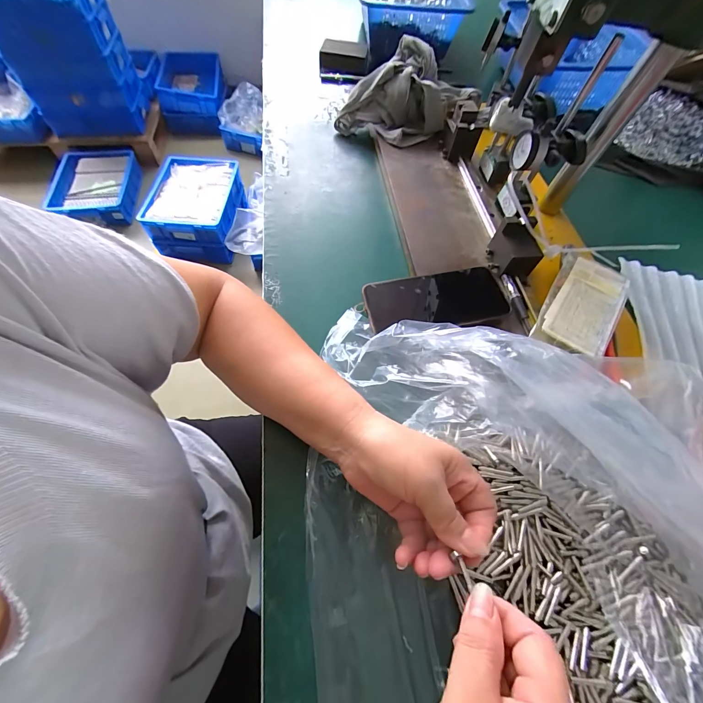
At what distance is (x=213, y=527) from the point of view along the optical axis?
36.9 centimetres

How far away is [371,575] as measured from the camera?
26.7 centimetres

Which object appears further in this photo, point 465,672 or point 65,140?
point 65,140

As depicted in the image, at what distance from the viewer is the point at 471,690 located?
168 mm

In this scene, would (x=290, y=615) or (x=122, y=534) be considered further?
(x=290, y=615)

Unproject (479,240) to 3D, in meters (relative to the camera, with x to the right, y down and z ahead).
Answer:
(0.169, -0.147, 0.434)

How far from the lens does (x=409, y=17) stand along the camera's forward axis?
2.054 feet

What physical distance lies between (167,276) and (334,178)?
0.358 meters

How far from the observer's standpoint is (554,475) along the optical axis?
11.73 inches

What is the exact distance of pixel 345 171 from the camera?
533 millimetres

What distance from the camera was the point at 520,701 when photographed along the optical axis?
16.4 cm

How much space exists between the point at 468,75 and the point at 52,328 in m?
0.824

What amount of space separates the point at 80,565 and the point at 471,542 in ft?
0.747

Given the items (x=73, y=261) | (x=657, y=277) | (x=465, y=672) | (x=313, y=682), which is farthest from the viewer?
(x=657, y=277)

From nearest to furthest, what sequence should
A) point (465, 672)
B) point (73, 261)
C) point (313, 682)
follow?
point (465, 672) → point (73, 261) → point (313, 682)

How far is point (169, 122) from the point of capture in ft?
6.250

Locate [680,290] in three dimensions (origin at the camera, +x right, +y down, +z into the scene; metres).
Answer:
(0.440, -0.082, 0.440)

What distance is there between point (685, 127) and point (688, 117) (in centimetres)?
3.4

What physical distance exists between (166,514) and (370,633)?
17.7 centimetres

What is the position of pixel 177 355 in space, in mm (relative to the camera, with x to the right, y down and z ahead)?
(-162, 3, 298)

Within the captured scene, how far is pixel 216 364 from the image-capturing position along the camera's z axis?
0.314m

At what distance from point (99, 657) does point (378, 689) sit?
0.183 m

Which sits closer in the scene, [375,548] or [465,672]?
[465,672]
